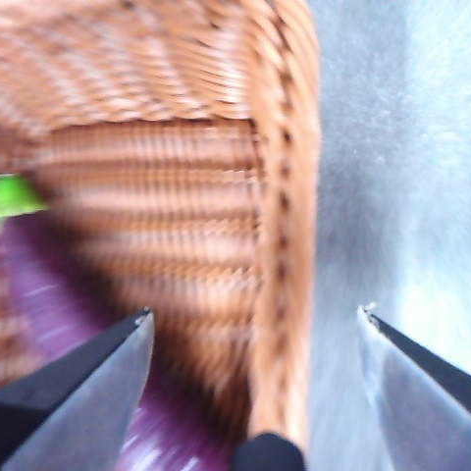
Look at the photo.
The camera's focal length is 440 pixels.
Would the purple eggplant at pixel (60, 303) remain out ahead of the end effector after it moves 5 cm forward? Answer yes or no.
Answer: no
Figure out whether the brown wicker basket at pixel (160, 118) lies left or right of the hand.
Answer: left
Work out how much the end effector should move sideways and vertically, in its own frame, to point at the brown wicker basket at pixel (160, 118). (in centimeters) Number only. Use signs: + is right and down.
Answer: (-4.6, -4.9)
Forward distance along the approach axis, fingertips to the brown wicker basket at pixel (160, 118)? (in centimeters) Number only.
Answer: 9.0
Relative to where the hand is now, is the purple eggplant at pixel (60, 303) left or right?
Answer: left
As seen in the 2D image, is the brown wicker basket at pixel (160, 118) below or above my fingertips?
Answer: above
